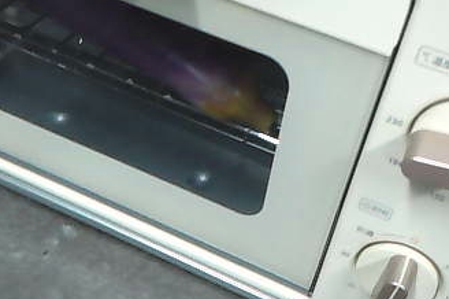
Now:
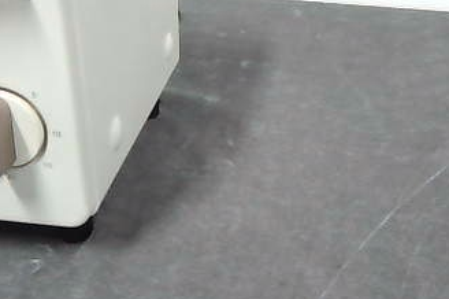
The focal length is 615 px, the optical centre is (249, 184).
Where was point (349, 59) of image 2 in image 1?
out of view
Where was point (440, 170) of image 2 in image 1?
out of view
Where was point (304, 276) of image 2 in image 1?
out of view
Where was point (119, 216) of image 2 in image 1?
out of view
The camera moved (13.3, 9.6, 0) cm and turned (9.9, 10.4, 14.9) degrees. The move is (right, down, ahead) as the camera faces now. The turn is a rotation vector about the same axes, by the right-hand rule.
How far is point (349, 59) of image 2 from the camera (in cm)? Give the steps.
In image 1: out of view, so can't triangulate
Depth ≈ 54.2 cm
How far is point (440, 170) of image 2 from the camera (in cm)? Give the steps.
In image 1: out of view, so can't triangulate
Depth ≈ 39.4 cm
